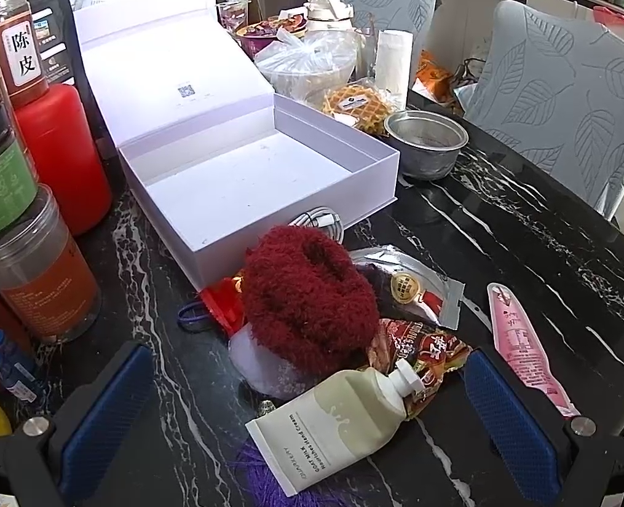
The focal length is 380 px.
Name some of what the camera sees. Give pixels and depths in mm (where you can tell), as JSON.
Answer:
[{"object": "black marble table", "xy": [522, 213], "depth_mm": 377}, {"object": "metal bowl", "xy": [424, 142]}, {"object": "waffle pack", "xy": [356, 106], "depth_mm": 463}, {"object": "red bottle", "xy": [61, 152], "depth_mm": 299}, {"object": "red snack packet", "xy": [421, 354], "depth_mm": 211}, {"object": "purple tassel", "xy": [292, 502], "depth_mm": 187}]

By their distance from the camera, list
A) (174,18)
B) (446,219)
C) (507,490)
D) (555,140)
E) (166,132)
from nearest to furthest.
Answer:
(507,490) < (446,219) < (166,132) < (174,18) < (555,140)

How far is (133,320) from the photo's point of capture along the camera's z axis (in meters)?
0.286

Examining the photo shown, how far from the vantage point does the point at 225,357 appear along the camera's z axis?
26.4 centimetres

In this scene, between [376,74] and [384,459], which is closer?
[384,459]

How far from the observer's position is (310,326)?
0.198m

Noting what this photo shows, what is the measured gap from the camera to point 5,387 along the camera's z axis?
0.188 m

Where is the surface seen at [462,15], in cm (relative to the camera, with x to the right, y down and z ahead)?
(100.7, -155.8, 198.4)

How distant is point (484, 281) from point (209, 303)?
23.2cm

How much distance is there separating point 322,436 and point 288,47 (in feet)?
1.622

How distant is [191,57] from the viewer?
1.502ft

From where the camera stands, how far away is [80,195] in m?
0.337

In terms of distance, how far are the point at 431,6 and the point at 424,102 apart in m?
0.286

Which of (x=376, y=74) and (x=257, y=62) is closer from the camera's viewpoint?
(x=257, y=62)

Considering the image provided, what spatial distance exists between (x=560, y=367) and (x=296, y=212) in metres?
0.252

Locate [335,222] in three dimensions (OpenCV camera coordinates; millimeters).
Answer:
(20, -26, 321)

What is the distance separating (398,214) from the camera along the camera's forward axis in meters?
0.377

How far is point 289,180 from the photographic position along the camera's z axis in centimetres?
41.8
